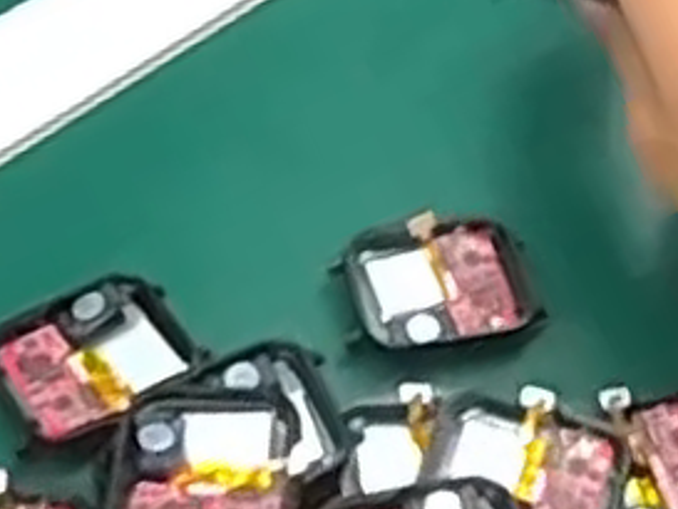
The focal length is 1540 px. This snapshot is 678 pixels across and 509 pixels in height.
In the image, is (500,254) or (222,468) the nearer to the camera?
(222,468)

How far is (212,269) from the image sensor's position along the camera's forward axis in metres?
0.39

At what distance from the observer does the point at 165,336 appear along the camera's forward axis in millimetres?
356

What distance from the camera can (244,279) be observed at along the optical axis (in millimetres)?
383

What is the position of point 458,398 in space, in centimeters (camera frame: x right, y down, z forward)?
(2.7, 3.2, 34.2)

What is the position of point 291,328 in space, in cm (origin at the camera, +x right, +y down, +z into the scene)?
(-1.1, 1.8, 36.8)

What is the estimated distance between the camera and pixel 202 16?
43.6cm

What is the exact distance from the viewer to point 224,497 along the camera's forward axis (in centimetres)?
30.8

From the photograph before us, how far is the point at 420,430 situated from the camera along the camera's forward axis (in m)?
0.34

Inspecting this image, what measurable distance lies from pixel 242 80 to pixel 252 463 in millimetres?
153

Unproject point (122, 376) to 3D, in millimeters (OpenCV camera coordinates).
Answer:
(-48, 27, 349)

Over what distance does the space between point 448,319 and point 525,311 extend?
1.9 centimetres

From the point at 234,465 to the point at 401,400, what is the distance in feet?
0.15

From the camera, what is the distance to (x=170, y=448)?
1.042ft

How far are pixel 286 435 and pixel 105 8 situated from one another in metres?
0.17

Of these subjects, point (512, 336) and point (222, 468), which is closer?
point (222, 468)

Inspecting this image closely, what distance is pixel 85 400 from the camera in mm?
345

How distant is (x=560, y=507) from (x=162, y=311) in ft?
0.34

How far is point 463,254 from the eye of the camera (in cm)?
37.7
